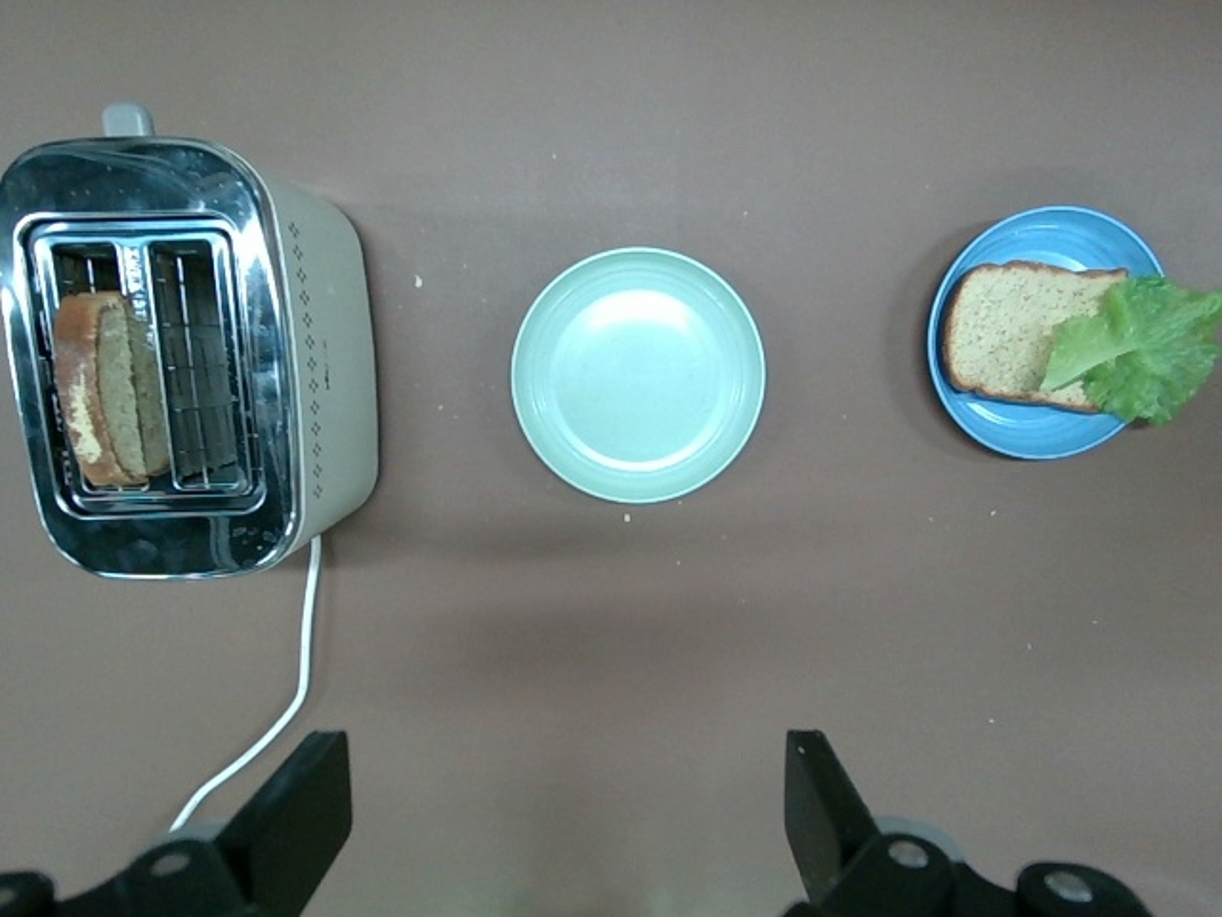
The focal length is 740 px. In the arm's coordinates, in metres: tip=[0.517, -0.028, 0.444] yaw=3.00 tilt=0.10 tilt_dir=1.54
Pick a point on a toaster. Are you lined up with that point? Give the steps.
Toaster: pixel (239, 268)
Where the gripper would land: (598, 443)
Offset right in the picture: about -0.191 m
Offset up in the picture: about 0.129 m
Picture right, in the arm's axes = (cos(yaw), sin(yaw)) = (cos(3.00), sin(3.00)) = (-0.990, 0.141)
Picture up, in the arm's axes = (-sin(yaw), cos(yaw)) = (-0.141, -0.990)
Move = offset right * picture right + offset up * picture up = -0.191 * (-0.990, 0.141) + 0.129 * (-0.141, -0.990) = (0.171, -0.155) m
Target = tip + move = (0.517, -0.028) + (0.171, -0.155) = (0.688, -0.183) m
Distance to move = sqrt(0.171^2 + (-0.155)^2) = 0.231 m
Lined up (within 0.02 m)? 0.231 >= 0.02, so no
